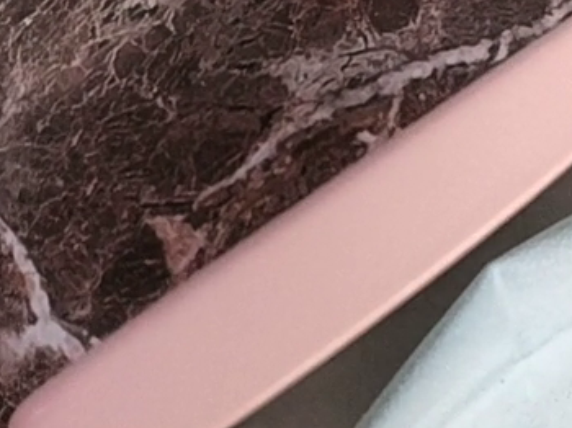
How far away does point (82, 245) sit from the point where this was shot?
Answer: It's about 5.2 inches away.
Could you estimate how far point (520, 347) is from the camera?
Answer: I'd say 4.8 inches.
Give the depth of point (8, 273) relative to the camera.
Answer: Estimated at 5.1 inches.
From where this photo was taken, how far away is point (5, 309)?
Answer: Approximately 5.1 inches.
From the camera, how far is point (159, 46)?
Answer: It's about 5.5 inches away.
What is the distance between the camera and point (71, 325)?
Answer: Maybe 5.1 inches.
Give the depth of point (404, 116) relative to the camera.
Answer: Close to 5.7 inches.
Any idea how far point (404, 116) is from point (159, 46)?
Answer: I'd say 2.6 inches.
